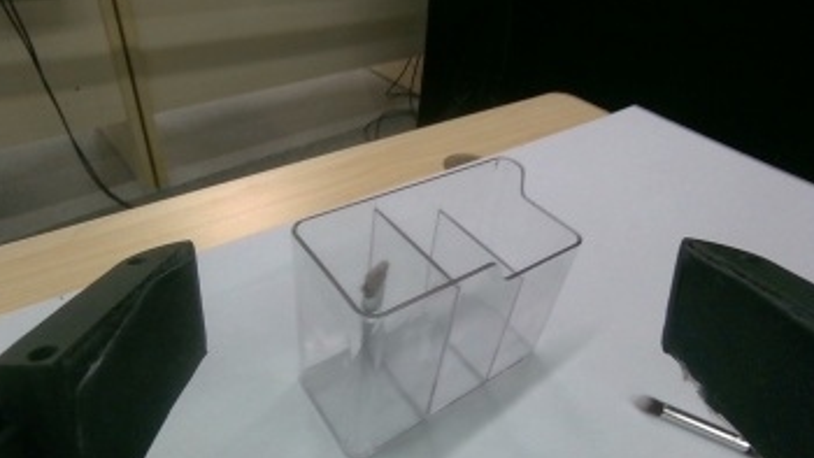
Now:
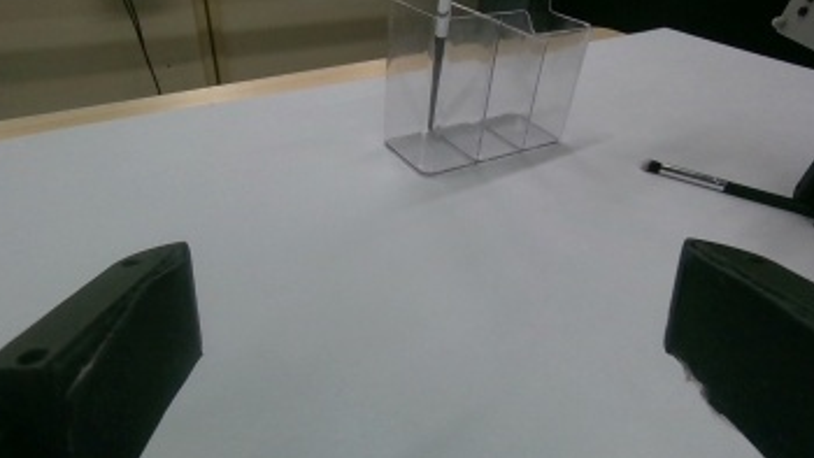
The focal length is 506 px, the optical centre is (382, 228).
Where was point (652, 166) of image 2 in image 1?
[652, 406]
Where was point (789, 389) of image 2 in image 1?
on the gripper
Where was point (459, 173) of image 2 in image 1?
[402, 440]
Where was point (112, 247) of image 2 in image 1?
out of view
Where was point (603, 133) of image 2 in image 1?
[584, 325]
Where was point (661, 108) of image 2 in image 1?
[647, 263]
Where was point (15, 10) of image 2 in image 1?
out of view
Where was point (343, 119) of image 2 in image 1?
[246, 319]
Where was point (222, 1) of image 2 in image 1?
[137, 15]
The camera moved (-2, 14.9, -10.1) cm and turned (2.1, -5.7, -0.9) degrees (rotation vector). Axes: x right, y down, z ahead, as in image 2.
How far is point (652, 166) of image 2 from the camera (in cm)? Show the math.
Same point in image 1: (652, 406)
Lens distortion: small
Without the rotation = (652, 406) rotated by (-2.1, 5.7, 0.9) degrees = (722, 444)
Disparity in y = 444 − 166 = 278 px
Pixels from centre = 444 − 228 = 216 px
Depth = (focal length × move down − pixels from centre × move ahead) ÷ disparity = (506 × 14.9 − 216 × (-10.1)) ÷ 278 = (7539.4 − (-2181.6)) ÷ 278 = 9721 ÷ 278 = 35.0 cm
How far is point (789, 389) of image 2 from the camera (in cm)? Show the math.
Same point in image 1: it moves with the camera, so can't triangulate
Depth ≈ 6.5 cm
